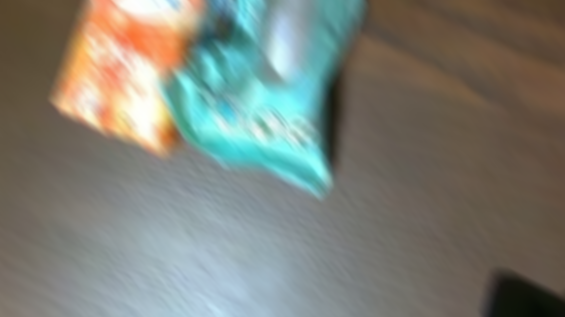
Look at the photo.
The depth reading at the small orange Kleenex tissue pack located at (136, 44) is 0.21 m.
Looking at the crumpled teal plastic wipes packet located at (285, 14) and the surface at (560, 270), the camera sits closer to the crumpled teal plastic wipes packet located at (285, 14).
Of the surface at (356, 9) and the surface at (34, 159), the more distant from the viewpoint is the surface at (34, 159).
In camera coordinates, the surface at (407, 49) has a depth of 0.23 m.
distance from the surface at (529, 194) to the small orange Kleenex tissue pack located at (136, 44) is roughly 0.16 m
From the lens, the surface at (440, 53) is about 0.23 m away.
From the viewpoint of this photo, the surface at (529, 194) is 0.24 m away.
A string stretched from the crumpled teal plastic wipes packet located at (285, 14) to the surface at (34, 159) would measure 0.15 m.
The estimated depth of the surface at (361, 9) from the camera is 0.23 m.
